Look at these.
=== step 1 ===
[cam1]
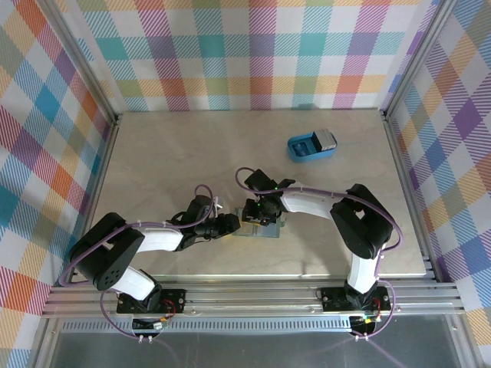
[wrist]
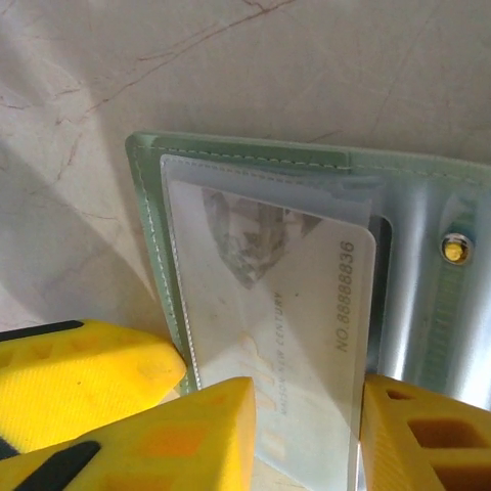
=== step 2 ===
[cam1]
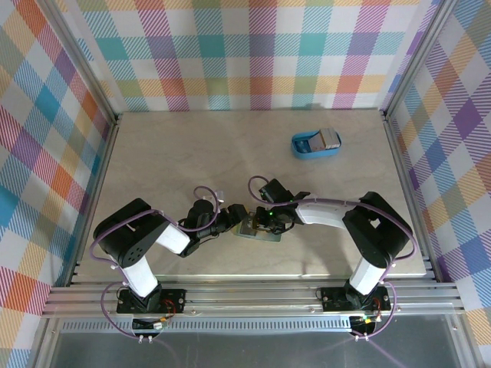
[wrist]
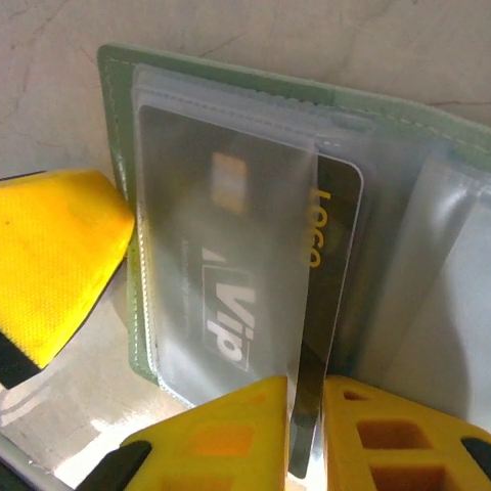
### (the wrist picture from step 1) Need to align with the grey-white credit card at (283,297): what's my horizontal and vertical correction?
0.5cm left, then 2.0cm up

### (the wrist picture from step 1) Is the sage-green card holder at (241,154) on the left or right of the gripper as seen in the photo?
Left

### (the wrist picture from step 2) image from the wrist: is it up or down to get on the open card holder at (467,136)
Up

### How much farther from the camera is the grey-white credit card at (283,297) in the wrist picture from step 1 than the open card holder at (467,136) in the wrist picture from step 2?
3.2cm

